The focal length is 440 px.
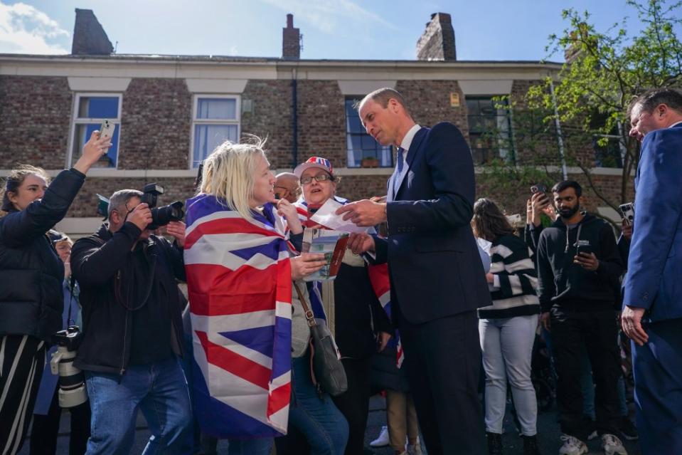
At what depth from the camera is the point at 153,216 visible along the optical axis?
104 inches

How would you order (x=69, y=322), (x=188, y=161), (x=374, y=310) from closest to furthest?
(x=374, y=310), (x=69, y=322), (x=188, y=161)

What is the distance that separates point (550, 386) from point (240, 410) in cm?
486

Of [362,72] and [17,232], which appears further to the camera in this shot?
[362,72]

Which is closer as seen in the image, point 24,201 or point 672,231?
point 672,231

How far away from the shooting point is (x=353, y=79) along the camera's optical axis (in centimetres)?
1156

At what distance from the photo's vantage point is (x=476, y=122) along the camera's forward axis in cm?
1198

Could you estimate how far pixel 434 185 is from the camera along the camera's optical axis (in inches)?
83.7

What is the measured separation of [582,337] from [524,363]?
75cm

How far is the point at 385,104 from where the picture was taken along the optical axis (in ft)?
8.18

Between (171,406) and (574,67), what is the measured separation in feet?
29.1

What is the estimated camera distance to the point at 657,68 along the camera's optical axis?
7488mm

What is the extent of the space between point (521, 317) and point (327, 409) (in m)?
2.15

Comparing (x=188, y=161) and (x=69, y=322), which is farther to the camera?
(x=188, y=161)

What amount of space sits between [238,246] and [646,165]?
220 cm

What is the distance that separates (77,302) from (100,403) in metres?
2.50

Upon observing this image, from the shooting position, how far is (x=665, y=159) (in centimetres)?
225

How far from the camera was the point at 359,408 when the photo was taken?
2736mm

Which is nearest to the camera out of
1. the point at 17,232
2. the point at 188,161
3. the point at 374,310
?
the point at 17,232

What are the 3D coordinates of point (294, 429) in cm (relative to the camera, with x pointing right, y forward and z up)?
(-28, 259, -120)

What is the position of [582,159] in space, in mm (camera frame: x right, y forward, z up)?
(6127, 11078, 1717)

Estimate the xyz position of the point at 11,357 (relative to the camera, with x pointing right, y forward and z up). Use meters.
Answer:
(-1.87, 2.48, -0.74)

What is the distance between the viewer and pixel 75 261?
2.53 m
